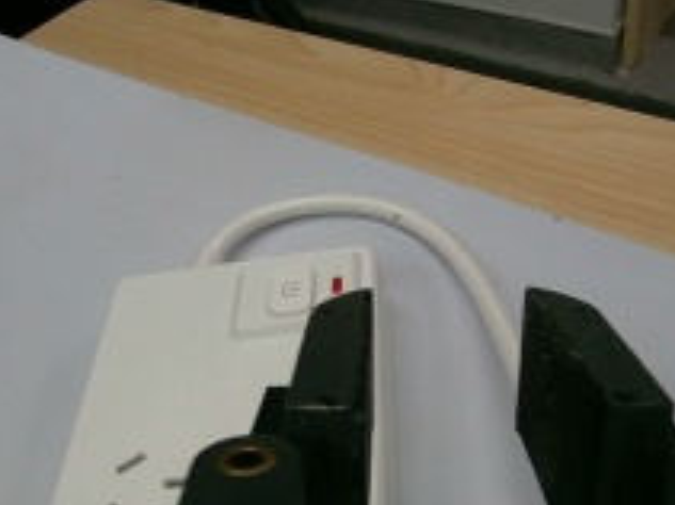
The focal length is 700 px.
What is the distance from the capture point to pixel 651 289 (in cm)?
21.4

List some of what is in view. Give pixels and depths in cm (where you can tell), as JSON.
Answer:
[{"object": "switch", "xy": [283, 298], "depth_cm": 20.7}, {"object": "cable", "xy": [465, 263]}]

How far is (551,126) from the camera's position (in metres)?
0.316

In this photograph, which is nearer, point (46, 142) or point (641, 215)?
point (641, 215)

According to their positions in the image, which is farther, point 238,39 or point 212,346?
point 238,39

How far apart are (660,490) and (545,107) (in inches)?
10.97

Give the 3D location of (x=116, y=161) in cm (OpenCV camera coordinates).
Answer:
(-9.9, -4.1, 32.8)

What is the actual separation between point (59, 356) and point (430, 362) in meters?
0.131

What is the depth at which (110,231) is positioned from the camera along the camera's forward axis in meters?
0.292

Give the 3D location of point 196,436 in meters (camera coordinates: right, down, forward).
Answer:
(-0.037, 0.048, 0.182)

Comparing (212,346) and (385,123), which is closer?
(212,346)

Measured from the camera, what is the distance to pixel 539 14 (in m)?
1.393

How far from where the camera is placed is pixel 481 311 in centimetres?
21.2

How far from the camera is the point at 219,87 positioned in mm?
396

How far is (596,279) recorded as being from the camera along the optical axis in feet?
0.726

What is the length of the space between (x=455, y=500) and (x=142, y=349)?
100 millimetres

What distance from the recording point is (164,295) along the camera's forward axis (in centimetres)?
22.2
